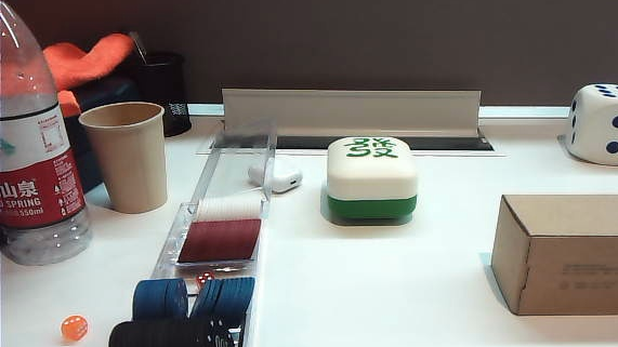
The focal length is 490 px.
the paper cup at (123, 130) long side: 10.8 cm
